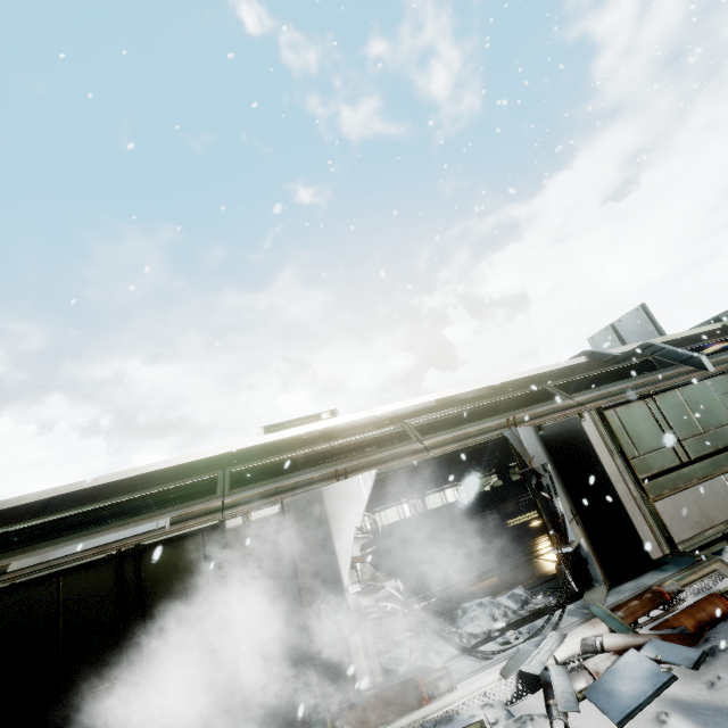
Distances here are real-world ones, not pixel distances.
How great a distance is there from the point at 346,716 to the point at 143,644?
2670 mm

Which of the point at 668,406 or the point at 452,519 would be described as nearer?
the point at 668,406

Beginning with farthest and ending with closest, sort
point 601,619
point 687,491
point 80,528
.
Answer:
point 80,528 > point 687,491 > point 601,619

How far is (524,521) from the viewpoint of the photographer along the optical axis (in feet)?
43.3

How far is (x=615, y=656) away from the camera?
13.5 feet

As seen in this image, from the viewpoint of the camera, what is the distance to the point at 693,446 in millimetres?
7180

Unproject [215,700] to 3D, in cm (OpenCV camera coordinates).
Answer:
(-184, 417, 452)

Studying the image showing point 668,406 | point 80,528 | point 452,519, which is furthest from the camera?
point 452,519

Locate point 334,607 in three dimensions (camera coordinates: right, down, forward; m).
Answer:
(-0.39, 3.27, 4.87)

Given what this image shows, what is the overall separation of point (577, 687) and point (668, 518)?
13.6 feet

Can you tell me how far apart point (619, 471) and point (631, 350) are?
4.81 metres

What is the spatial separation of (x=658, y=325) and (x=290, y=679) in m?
19.0

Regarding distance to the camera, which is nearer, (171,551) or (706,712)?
(706,712)

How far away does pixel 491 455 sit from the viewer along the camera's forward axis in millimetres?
15289

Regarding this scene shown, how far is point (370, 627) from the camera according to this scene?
15.5 ft

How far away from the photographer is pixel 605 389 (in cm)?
811

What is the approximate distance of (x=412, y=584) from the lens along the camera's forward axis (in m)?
11.1

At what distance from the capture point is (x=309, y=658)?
4.98 metres

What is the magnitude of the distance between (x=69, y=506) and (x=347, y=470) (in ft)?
18.2

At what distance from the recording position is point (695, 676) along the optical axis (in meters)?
3.84

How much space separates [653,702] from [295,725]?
4.16 meters

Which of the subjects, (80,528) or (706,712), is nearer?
(706,712)

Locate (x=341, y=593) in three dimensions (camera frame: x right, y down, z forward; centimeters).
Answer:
(-30, 309, 491)
